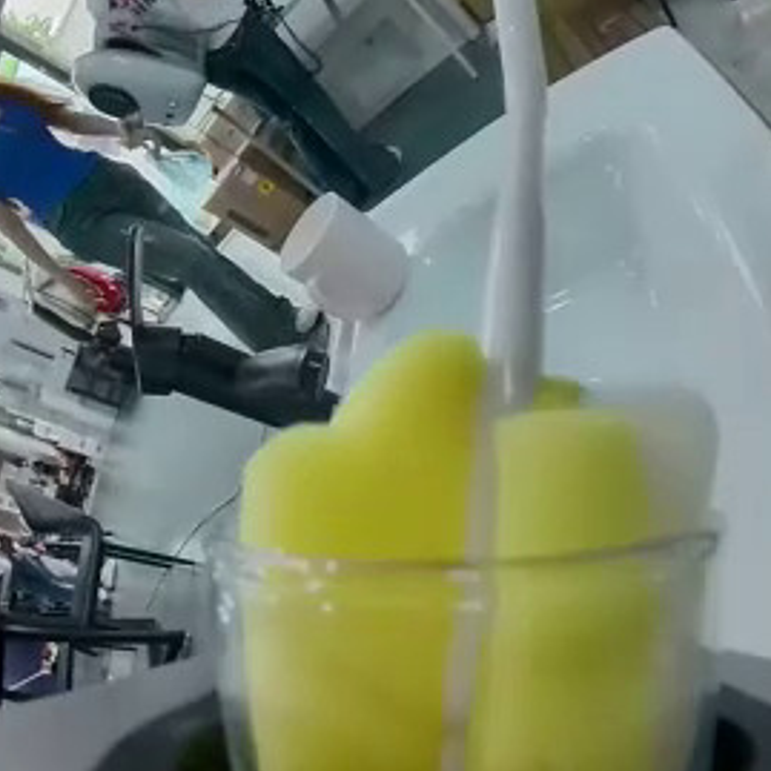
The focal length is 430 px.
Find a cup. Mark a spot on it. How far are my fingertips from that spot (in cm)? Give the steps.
Where the fingertips would meet: pixel (482, 617), depth ≈ 11.0 cm
Cup: pixel (348, 265), depth ≈ 33.5 cm
Forward = object depth - fingertip depth = 33.5 - 11.0 = 22.5 cm
Right of the fingertips ≈ -9.3 cm
Down from the fingertips ≈ -18.0 cm
Total distance = sqrt(forward^2 + right^2 + down^2) = sqrt(22.5^2 + (-9.3)^2 + (-18.0)^2) = 30.3 cm
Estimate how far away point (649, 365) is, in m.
0.233
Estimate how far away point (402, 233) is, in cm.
41.5
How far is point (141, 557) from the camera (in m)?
1.516
